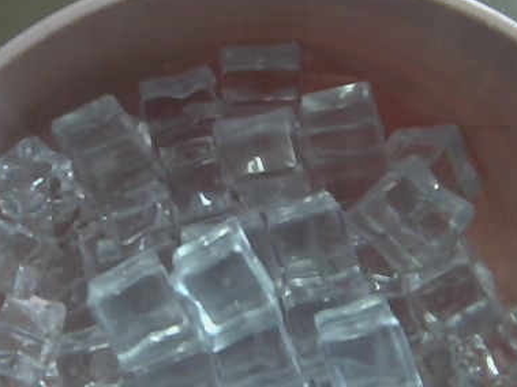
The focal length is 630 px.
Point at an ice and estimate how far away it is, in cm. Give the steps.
Position in the image: (371, 372)
Endpoints: (326, 373), (410, 348)
Size in the image = √((410 − 326)² + (373 − 348)²) = 88 px
Physical size ≈ 2.3 cm
Depth = focal length × physical size / size in the image = 630 × 2.3 / 88 = 16.5 cm
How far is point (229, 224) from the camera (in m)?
0.177
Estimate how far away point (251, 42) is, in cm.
17.6
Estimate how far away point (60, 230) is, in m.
0.181
